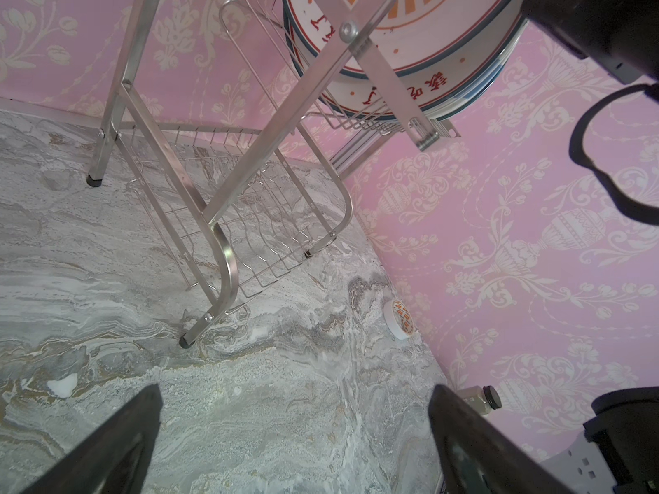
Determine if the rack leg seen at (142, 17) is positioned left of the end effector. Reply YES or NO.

YES

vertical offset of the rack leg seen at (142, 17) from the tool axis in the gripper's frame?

14.1 cm up

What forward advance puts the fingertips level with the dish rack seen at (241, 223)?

40.6 cm

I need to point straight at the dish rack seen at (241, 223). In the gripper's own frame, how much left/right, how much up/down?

9.1 cm to the left / 11.1 cm down

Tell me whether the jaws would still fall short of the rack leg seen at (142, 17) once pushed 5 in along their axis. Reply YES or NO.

YES

